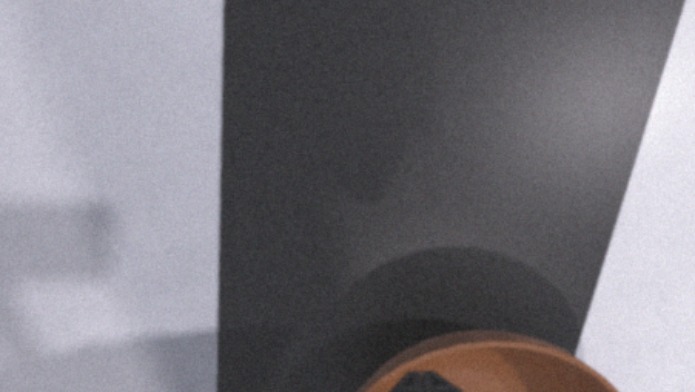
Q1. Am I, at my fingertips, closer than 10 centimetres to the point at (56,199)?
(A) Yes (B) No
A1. B

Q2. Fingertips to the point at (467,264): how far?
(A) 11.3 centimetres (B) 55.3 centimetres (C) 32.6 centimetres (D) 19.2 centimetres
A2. A

